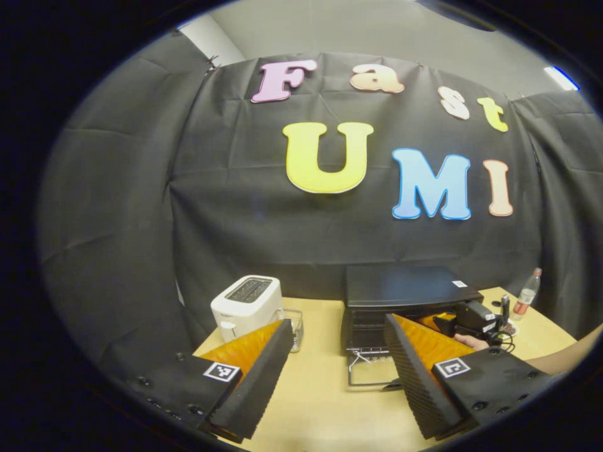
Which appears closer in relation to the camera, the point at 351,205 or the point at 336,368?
the point at 336,368

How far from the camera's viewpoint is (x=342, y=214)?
0.686 m

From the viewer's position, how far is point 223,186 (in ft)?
2.380

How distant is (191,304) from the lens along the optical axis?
2.769 ft

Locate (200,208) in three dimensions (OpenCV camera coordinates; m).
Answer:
(-0.418, -0.081, 0.745)

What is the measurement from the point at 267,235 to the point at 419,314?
57.1 centimetres

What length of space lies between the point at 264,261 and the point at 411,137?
791 millimetres

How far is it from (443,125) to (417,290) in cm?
77.1

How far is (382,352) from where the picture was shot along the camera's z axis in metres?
0.370

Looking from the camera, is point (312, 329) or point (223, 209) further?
point (223, 209)

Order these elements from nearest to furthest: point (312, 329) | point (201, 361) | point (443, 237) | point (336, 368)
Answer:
point (201, 361), point (336, 368), point (312, 329), point (443, 237)

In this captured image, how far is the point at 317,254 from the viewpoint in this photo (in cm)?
71.5

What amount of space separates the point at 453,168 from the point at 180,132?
118.4cm

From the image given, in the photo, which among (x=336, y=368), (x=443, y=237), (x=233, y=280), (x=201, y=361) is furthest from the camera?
(x=233, y=280)

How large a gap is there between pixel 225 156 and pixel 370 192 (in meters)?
0.578

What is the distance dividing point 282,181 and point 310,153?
0.498 feet

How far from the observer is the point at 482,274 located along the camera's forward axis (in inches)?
24.15

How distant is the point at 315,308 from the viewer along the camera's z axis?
2.192ft

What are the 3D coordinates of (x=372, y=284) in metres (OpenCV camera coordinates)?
(0.172, 0.165, 0.456)

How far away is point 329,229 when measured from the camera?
698 mm

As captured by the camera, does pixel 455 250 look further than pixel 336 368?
Yes

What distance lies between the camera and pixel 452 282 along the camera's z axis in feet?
1.301

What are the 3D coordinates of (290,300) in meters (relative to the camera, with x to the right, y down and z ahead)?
(-0.050, 0.326, 0.730)
